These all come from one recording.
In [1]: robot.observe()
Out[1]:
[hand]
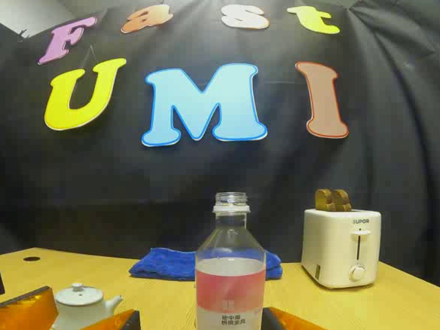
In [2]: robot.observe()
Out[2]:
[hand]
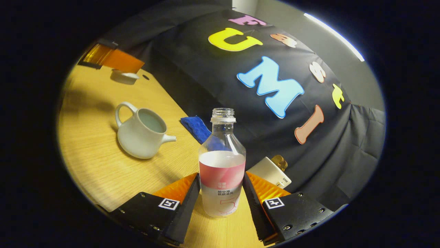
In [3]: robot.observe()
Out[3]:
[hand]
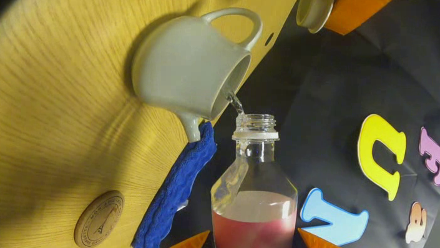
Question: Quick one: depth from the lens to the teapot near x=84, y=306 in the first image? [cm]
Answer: 18 cm

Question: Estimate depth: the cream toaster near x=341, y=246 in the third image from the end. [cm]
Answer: 38 cm

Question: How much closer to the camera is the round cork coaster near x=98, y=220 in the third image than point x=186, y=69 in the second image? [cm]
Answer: 43 cm

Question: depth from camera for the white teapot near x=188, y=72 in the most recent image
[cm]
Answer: 12 cm

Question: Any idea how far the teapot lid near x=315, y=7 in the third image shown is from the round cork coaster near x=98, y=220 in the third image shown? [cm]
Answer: 30 cm

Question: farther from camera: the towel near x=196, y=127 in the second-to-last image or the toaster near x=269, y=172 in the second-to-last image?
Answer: The towel

